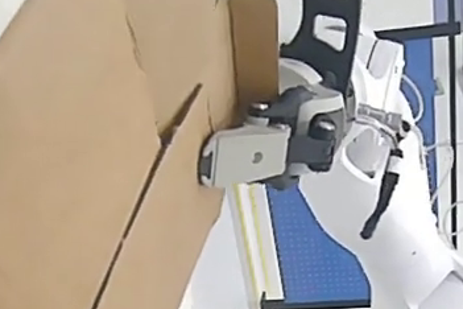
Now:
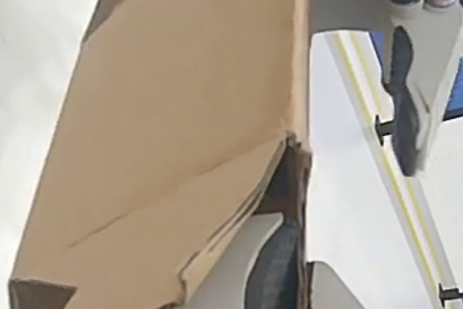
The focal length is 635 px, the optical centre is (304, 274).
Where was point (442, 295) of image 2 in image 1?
out of view
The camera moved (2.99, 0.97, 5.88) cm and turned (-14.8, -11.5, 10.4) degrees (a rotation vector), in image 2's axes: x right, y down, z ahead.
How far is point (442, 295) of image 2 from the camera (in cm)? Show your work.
In image 1: out of view, so can't triangulate
Depth ≈ 404.4 cm
